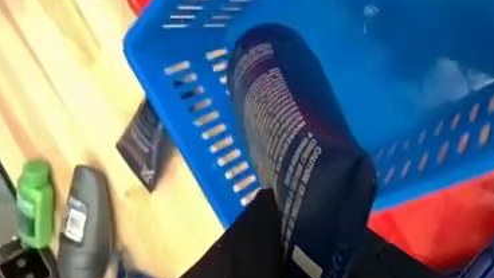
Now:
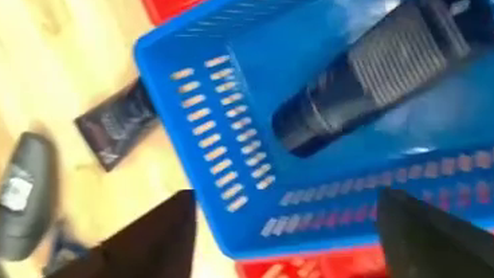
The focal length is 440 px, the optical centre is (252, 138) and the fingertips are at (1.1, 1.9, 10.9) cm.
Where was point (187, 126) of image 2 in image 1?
[194, 128]
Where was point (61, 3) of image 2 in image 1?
[89, 33]
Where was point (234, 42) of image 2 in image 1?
[234, 28]
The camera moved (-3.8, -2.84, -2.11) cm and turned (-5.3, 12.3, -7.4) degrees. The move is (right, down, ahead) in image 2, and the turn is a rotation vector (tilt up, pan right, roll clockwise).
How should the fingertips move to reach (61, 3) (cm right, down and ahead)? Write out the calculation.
Same point in image 1: (89, 33)
Lens distortion: small
Corrected for the turn = (89, 33) rotated by (5.3, -12.3, 7.4) degrees = (-16, -56)
Parallax in x = -16 - 61 = -77 px
Pixels from centre = -16 - 252 = -268 px
Depth = (focal length × move right - pixels from centre × move ahead) / parallax = (440 × (-3.8) - (-268) × (-2.11)) / (-77) = (-1672 - 565.48) / (-77) = -2237.48 / (-77) = 29.1 cm
Right of the camera ≈ -12.8 cm
Down from the camera ≈ -9.1 cm
Offset = (right, down, depth) - fingertips = (-12.8, -9.1, 29.1) - (1.1, 1.9, 10.9) = (-13.9, -11.0, 18.2) cm
Between the fingers? no
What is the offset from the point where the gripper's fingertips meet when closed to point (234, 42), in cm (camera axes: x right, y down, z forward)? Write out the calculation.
Same point in image 1: (234, 28)
Lens distortion: small
Corrected for the turn = (234, 28) rotated by (5.3, -12.3, 7.4) degrees = (153, -28)
Parallax in x = 153 - 234 = -81 px
Pixels from centre = 153 - 252 = -99 px
Depth = (focal length × move right - pixels from centre × move ahead) / parallax = (440 × (-3.8) - (-99) × (-2.11)) / (-81) = (-1672 - 208.89) / (-81) = -1880.89 / (-81) = 23.2 cm
Right of the camera = (x - centre x) × depth / focal length = (234 - 252) × 23.2 / 440 = -0.9 cm
Down from the camera = (y - centre y) × depth / focal length = (42 - 138) × 23.2 / 440 = -5.1 cm
Offset = (right, down, depth) - fingertips = (-0.9, -5.1, 23.2) - (1.1, 1.9, 10.9) = (-2.0, -7.0, 12.3) cm
Between the fingers? no
